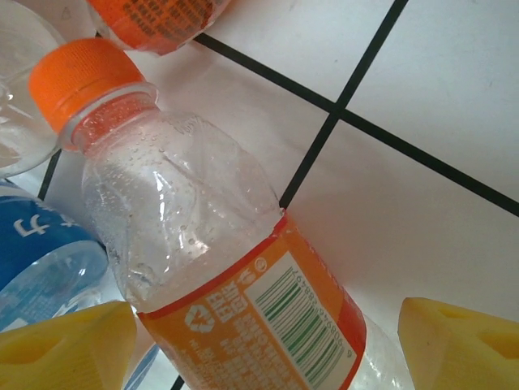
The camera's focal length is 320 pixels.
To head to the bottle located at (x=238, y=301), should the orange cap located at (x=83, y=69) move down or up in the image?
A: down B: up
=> A
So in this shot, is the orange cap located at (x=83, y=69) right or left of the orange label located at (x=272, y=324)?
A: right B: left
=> B
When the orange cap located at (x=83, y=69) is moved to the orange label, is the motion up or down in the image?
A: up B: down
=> B
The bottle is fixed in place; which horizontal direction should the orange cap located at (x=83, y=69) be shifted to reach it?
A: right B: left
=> A
